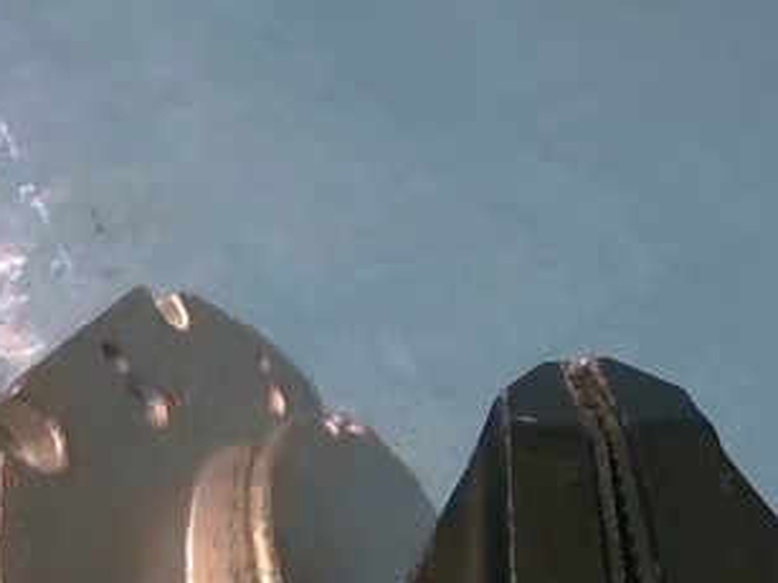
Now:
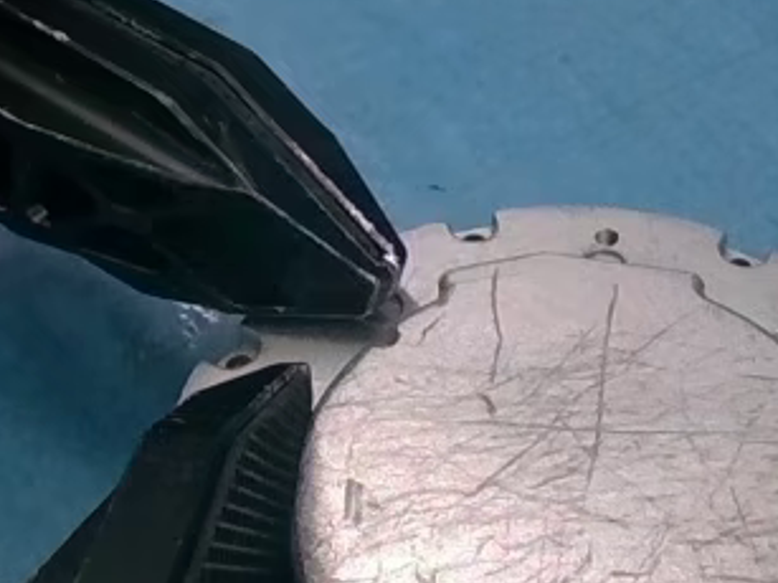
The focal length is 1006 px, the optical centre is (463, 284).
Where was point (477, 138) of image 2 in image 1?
hidden
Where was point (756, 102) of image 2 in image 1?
hidden
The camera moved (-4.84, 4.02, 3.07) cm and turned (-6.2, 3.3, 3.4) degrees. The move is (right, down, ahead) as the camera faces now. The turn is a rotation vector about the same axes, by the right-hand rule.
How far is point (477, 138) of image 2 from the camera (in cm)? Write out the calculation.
Match in image 1: hidden, so can't triangulate
Estimated depth ≈ 20.6 cm
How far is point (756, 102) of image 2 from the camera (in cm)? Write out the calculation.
Match in image 1: hidden, so can't triangulate
Estimated depth ≈ 21.8 cm
